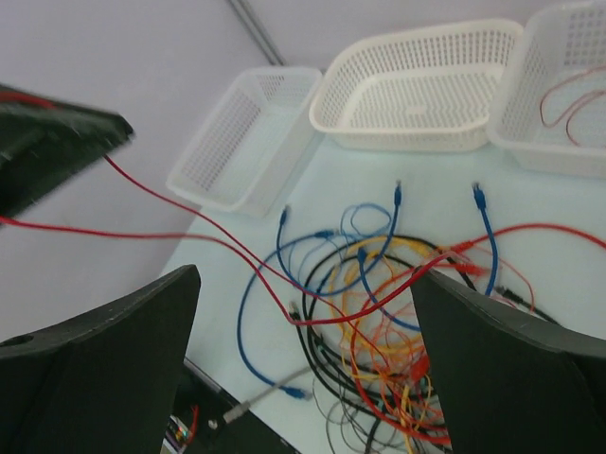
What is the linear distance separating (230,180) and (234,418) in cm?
50.8

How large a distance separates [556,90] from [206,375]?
0.748 meters

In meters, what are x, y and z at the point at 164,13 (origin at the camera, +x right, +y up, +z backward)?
(-0.294, 0.444, -0.753)

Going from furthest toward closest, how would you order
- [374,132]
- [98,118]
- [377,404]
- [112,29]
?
[112,29]
[374,132]
[377,404]
[98,118]

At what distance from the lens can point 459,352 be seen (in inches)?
4.02

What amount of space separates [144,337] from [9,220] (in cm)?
14.3

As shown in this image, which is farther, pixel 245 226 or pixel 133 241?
pixel 133 241

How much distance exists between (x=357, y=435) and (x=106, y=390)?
1.597 feet

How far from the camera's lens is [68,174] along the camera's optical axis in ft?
0.610

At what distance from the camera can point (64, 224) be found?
0.716m

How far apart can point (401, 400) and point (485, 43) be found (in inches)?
23.39

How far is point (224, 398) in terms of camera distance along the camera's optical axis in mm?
609

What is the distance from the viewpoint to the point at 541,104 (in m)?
0.575

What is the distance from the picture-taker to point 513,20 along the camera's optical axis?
1.943 feet

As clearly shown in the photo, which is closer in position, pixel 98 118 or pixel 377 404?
pixel 98 118

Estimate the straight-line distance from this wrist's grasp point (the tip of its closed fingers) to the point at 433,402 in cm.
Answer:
38.7

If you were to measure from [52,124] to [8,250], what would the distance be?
0.647 metres

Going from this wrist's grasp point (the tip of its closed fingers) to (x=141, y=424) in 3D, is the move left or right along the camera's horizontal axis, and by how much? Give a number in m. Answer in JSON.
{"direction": "left", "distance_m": 0.043}

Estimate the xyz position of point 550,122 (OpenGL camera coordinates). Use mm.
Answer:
(371, 163, -557)

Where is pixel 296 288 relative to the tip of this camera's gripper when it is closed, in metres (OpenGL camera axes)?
(-0.017, -0.087, -0.496)

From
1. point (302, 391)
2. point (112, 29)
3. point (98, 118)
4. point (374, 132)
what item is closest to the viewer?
point (98, 118)

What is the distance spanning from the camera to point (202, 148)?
2.780 ft

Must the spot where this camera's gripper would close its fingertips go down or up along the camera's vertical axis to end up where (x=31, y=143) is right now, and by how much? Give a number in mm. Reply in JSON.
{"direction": "up", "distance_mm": 58}

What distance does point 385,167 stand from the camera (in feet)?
2.214

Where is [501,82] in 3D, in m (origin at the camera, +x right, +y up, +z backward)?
(0.276, 0.209, -0.522)

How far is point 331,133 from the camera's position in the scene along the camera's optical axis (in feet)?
2.221

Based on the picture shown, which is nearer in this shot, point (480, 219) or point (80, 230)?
point (480, 219)
